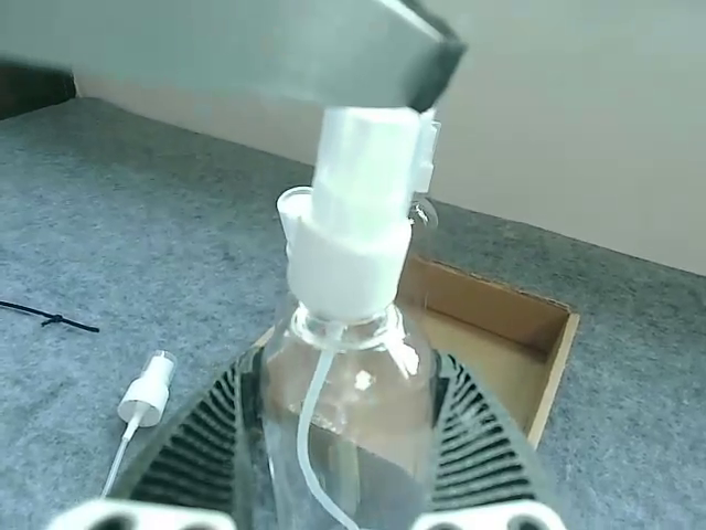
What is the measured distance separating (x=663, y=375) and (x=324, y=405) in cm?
30.9

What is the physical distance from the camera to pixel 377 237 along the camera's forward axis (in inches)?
3.50

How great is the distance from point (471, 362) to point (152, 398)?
0.19 metres

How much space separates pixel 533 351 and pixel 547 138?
0.20m

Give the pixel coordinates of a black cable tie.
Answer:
(49,319)

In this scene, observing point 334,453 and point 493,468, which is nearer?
point 493,468

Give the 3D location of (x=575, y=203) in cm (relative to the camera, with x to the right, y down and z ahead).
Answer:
(18.9, -5.6, 44.8)

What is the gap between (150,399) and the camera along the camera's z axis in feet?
0.88

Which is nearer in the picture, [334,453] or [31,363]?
[334,453]

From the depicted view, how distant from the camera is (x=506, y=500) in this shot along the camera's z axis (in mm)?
80

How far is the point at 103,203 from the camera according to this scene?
1.538 feet

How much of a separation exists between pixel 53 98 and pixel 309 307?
73.6cm

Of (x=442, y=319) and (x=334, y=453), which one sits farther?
(x=442, y=319)

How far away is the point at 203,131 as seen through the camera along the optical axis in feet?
2.03

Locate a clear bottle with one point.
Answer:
[346,442]

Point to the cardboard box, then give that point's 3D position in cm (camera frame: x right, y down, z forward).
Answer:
(495,319), at (9.0, 3.7, 34.3)

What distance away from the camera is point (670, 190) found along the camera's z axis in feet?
1.33

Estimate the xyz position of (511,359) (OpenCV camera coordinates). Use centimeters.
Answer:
(9.7, 6.2, 33.2)

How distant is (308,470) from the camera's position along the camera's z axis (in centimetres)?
11.0

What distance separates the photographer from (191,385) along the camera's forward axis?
0.30 meters
